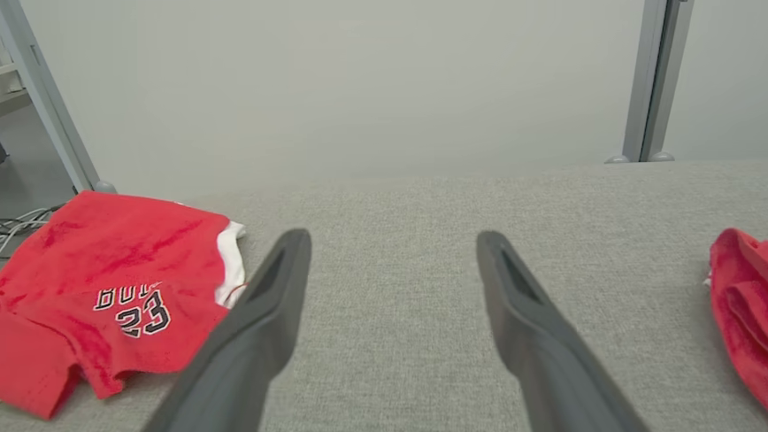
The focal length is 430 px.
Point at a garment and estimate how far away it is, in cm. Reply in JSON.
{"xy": [129, 326], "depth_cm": 27.0}
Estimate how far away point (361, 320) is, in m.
0.265
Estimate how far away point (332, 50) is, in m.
0.672
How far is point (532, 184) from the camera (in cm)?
40.6
